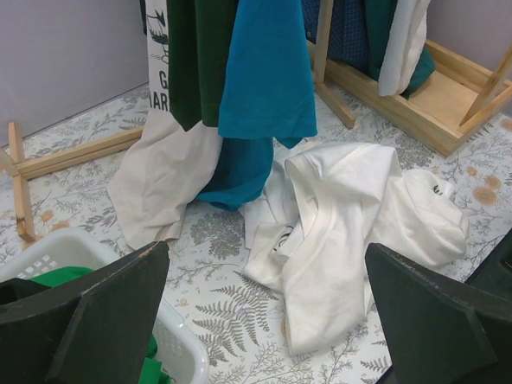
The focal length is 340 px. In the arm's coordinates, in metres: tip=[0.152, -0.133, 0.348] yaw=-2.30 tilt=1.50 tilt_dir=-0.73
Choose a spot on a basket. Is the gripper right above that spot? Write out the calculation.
Basket: pixel (70, 246)
Where the gripper would land: (257, 379)
Gap right in the image ~ -0.234 m
Gap up in the image ~ 0.128 m
Image right, in the arm's axes = (cos(yaw), sin(yaw)) = (cos(-2.30), sin(-2.30)) = (-0.666, -0.746)
Image up, in the arm's axes = (-sin(yaw), cos(yaw)) = (0.746, -0.666)
Move = gap right * image right + gap up * image up = -0.234 * (-0.666, -0.746) + 0.128 * (0.746, -0.666) = (0.251, 0.089) m
New position = tip + move = (0.152, -0.133) + (0.251, 0.089) = (0.403, -0.044) m
Distance to move = sqrt(0.251**2 + 0.089**2) = 0.266 m
Lined up (within 0.02 m)? 0.266 >= 0.02, so no
